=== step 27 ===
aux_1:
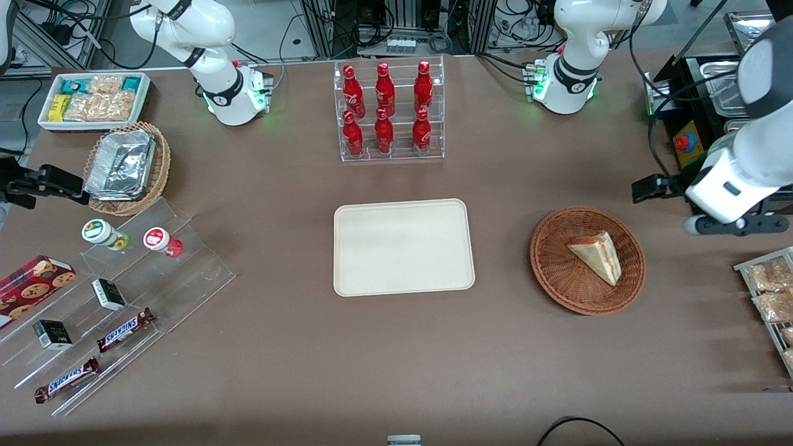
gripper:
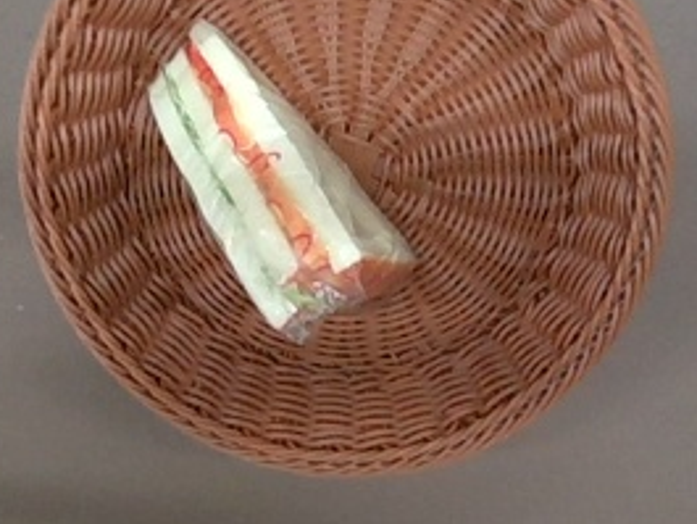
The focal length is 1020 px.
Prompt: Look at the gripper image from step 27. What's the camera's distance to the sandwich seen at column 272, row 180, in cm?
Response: 42 centimeters

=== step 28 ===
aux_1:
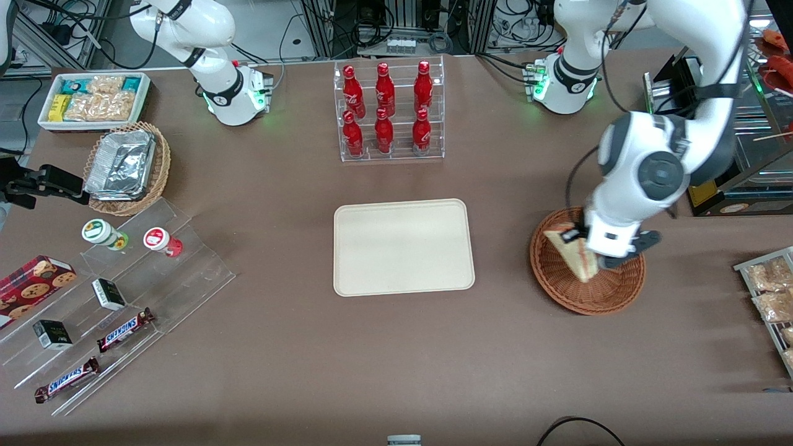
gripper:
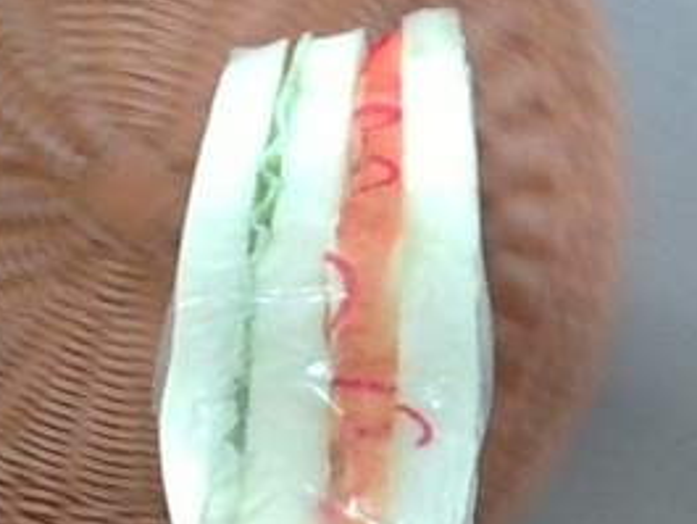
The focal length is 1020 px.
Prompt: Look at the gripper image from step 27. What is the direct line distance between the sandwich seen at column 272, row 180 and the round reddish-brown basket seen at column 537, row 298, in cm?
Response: 16 centimeters

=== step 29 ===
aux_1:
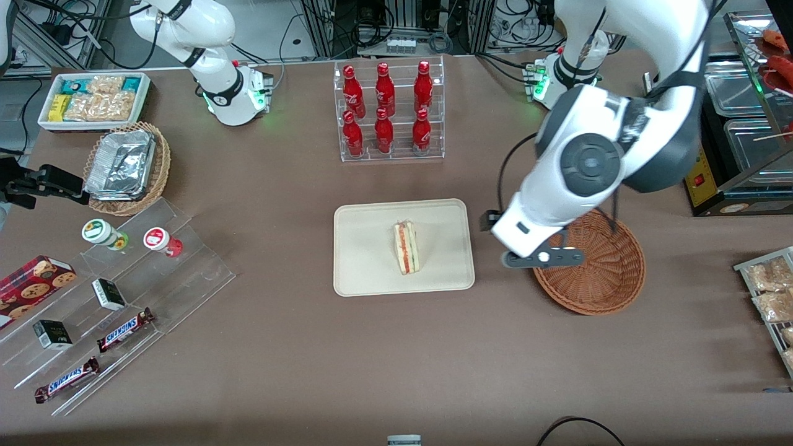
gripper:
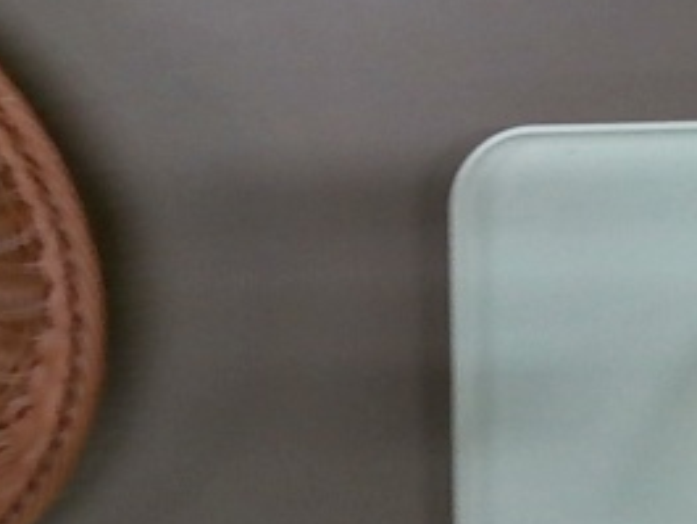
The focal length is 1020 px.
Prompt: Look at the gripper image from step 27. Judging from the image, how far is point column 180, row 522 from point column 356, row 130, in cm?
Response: 25 centimeters

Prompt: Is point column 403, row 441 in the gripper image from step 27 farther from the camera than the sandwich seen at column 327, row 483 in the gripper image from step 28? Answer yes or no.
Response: yes

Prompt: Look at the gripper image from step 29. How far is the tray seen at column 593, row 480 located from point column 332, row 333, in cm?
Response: 14 centimeters

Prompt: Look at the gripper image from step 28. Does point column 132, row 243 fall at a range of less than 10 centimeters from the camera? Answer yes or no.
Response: no

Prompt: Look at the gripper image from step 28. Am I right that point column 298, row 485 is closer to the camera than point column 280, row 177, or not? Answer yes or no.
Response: yes

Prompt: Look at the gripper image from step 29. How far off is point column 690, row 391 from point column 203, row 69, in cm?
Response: 26 centimeters

